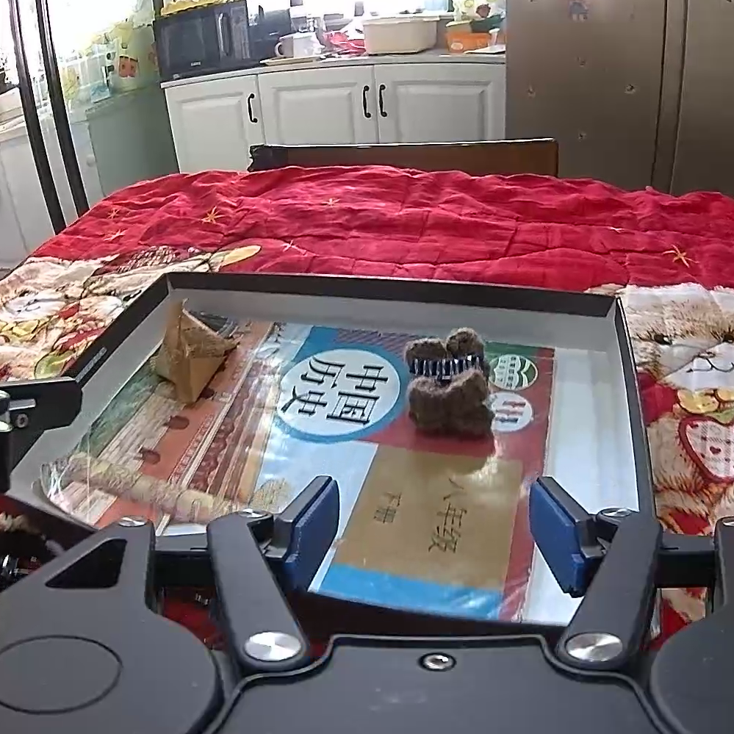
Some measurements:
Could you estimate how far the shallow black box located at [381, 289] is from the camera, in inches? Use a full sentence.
The camera is separated from the shallow black box located at [381, 289] by 13.6 in.
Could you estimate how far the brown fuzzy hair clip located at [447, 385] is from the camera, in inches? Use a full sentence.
The camera is separated from the brown fuzzy hair clip located at [447, 385] by 10.6 in.
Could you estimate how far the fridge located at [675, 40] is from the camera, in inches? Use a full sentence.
The camera is separated from the fridge located at [675, 40] by 42.4 in.
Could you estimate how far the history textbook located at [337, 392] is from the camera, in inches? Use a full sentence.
The camera is separated from the history textbook located at [337, 392] by 12.1 in.
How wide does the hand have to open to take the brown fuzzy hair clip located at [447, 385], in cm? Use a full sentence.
To fit around the brown fuzzy hair clip located at [447, 385], the fingers should spread 3.8 cm.
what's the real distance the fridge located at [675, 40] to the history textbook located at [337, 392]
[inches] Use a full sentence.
The history textbook located at [337, 392] lies at a distance from the fridge located at [675, 40] of about 49.9 in.
